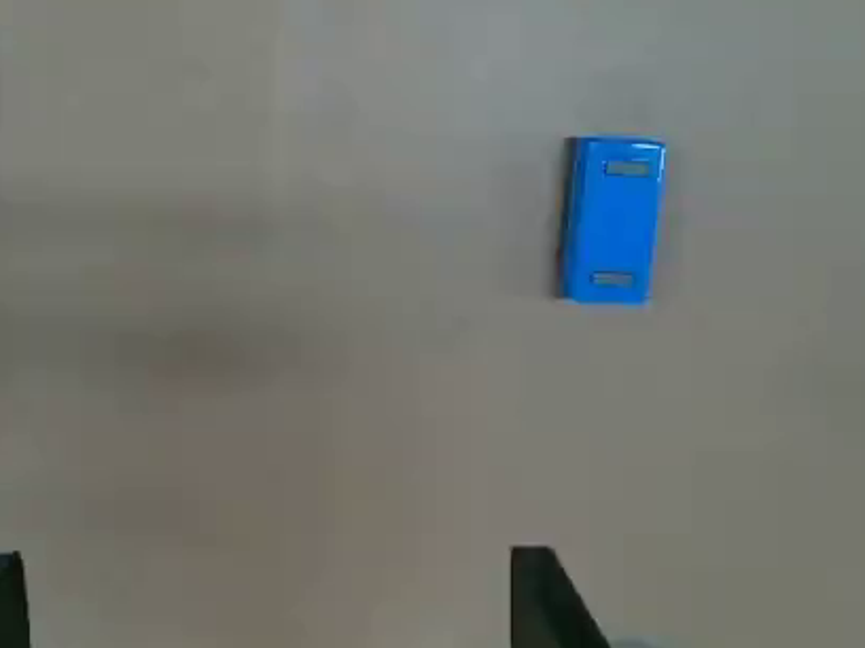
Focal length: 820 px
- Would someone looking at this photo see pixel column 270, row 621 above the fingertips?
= no
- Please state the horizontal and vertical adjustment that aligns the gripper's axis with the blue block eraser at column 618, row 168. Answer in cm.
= right 19.7; up 7.4
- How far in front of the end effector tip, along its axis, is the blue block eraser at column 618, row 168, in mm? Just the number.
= 380
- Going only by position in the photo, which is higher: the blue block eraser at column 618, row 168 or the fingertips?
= the blue block eraser at column 618, row 168
